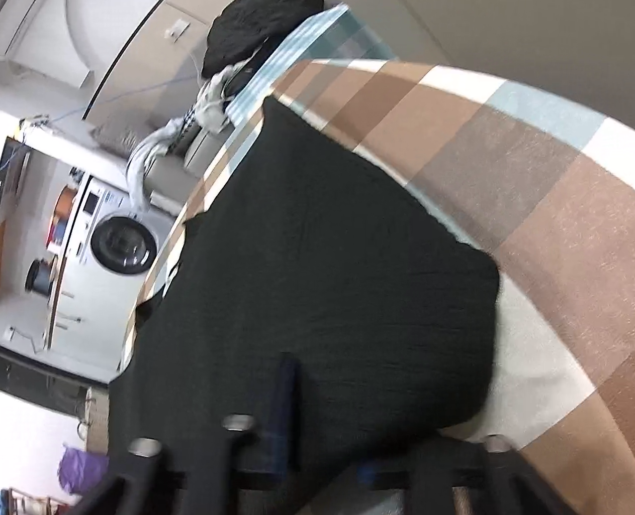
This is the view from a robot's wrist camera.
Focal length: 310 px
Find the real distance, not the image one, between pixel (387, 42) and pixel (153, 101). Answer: 205 centimetres
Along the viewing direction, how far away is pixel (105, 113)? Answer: 189 centimetres
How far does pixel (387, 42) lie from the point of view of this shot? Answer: 77 centimetres
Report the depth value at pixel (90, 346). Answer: 236 centimetres
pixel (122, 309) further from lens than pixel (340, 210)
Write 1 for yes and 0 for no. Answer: 1
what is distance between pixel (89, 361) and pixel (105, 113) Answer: 245 centimetres
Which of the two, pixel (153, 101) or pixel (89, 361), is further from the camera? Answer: pixel (89, 361)
